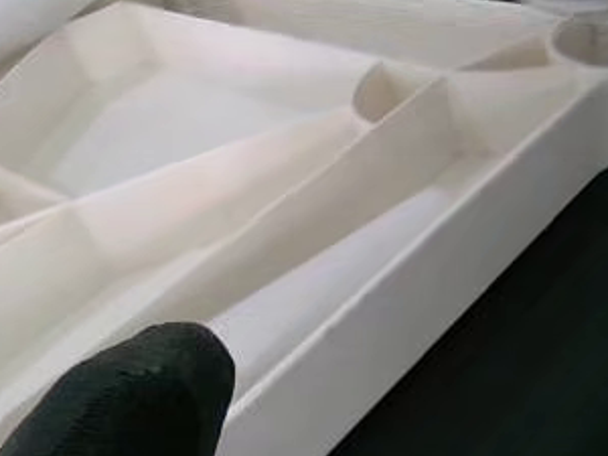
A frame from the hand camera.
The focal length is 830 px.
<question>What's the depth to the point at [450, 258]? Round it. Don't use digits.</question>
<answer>Nine inches</answer>
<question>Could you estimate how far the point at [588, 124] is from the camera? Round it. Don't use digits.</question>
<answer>Ten inches</answer>
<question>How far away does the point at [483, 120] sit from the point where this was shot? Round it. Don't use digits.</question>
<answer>Eleven inches</answer>
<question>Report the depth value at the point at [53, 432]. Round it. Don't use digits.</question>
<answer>Three inches</answer>
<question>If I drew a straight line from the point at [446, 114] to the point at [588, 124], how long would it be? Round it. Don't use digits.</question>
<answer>Two inches</answer>
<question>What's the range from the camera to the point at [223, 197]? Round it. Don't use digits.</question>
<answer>Eleven inches</answer>
